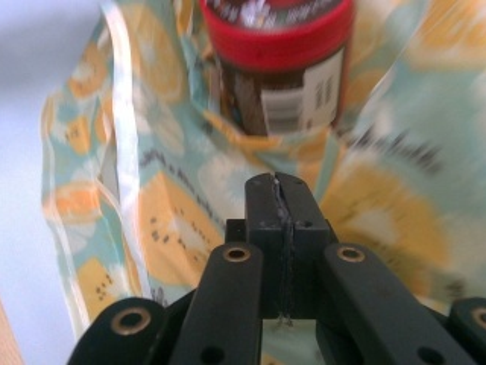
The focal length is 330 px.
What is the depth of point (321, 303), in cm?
7.3
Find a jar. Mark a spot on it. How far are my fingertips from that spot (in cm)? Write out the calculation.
Where the fingertips would meet: pixel (271, 201), depth ≈ 11.2 cm
Jar: pixel (278, 38), depth ≈ 12.0 cm
Ahead = object depth − fingertip depth = 12.0 − 11.2 = 0.8 cm
Right of the fingertips ≈ 0.3 cm
Down from the fingertips ≈ -5.9 cm
Straight-line distance = √(ahead² + right² + down²) = √(0.8² + 0.3² + (-5.9)²) = 6.0 cm
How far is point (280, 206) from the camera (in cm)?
8.9
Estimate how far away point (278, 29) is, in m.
0.12
